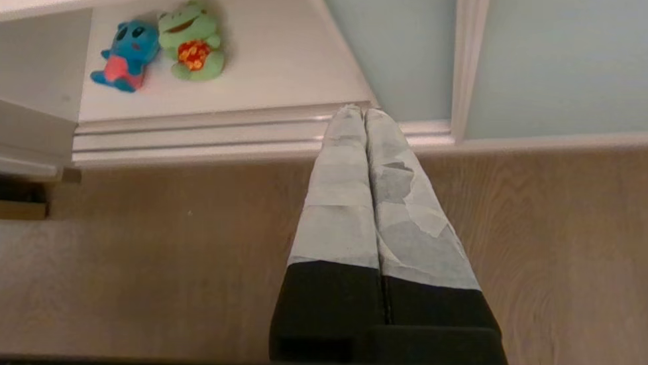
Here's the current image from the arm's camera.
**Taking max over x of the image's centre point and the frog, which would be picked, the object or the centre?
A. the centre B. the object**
A

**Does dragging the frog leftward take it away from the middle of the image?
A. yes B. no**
A

